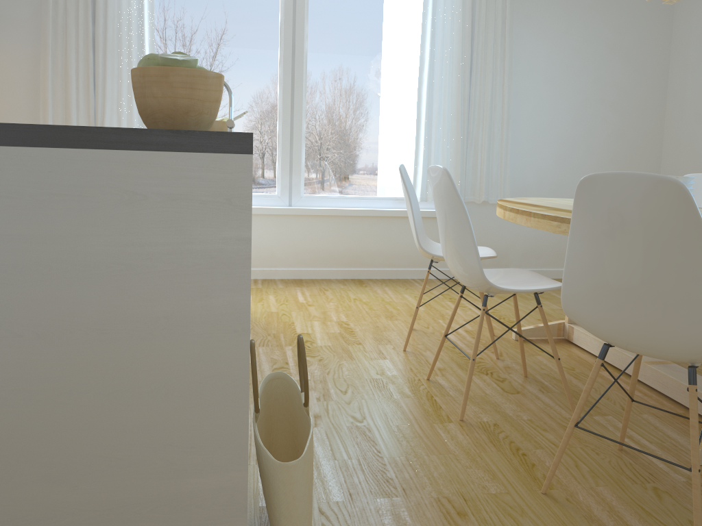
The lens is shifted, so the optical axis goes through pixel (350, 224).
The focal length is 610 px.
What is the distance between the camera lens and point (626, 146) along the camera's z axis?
16.3 feet

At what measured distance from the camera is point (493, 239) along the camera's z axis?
4869 mm

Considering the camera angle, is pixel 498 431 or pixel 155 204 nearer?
pixel 155 204

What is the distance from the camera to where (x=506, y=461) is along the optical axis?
1.86 meters

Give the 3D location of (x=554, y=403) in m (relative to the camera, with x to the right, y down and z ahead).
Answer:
(0.78, 0.69, 2.34)

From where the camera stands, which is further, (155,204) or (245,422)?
(245,422)

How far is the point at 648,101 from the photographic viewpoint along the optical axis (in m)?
4.97

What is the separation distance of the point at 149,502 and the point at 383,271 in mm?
3642

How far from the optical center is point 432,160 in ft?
15.1

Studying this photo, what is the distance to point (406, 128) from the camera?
474cm

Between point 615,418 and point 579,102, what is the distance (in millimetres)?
3263

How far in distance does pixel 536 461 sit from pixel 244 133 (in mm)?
1406

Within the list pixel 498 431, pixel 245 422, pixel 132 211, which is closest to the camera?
pixel 132 211

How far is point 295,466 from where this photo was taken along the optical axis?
3.87ft

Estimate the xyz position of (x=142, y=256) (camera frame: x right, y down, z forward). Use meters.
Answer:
(-0.38, 0.06, 1.10)

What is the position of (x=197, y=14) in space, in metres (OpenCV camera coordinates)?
(-1.11, -1.53, 4.39)

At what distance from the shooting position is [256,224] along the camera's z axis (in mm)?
4535

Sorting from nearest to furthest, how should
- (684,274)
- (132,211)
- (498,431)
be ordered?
1. (132,211)
2. (684,274)
3. (498,431)

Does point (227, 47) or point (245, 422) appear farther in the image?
point (227, 47)

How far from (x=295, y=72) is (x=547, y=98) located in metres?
2.00

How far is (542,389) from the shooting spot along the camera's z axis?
2.48 m

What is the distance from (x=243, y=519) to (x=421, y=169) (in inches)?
143

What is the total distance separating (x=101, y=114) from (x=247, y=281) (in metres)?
3.50
